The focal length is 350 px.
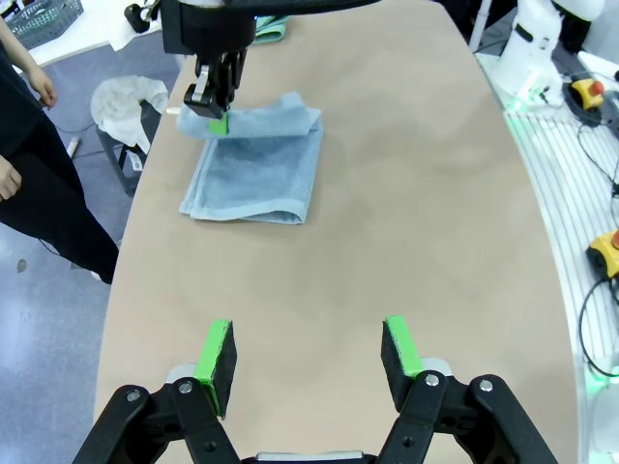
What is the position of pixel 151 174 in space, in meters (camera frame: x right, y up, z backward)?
(-0.238, 0.099, -0.496)

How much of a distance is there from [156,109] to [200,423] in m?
1.460

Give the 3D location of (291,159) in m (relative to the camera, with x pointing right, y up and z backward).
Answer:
(-0.022, 0.113, -0.488)

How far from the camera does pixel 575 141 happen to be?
0.681 m

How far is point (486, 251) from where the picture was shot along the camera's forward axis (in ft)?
1.353

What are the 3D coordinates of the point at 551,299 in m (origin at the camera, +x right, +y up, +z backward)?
(0.319, -0.078, -0.376)

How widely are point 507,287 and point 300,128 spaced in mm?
360

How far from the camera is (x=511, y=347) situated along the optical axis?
355mm

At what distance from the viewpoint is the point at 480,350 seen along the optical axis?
14.07 inches

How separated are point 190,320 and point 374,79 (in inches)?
19.24

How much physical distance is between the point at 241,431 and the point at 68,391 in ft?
4.381

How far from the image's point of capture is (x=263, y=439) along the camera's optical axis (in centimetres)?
32.7

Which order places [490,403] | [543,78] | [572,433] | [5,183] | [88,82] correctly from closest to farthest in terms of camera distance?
[490,403] < [572,433] < [5,183] < [543,78] < [88,82]

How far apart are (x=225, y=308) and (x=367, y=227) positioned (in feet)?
0.650

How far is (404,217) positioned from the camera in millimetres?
441

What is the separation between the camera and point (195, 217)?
0.451 metres

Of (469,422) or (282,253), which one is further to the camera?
(282,253)

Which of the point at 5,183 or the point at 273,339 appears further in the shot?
the point at 5,183

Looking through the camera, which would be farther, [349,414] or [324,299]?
[324,299]

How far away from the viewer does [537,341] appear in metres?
0.354

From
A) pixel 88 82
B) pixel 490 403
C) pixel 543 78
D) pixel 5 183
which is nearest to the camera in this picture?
pixel 490 403

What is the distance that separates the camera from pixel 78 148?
1798mm
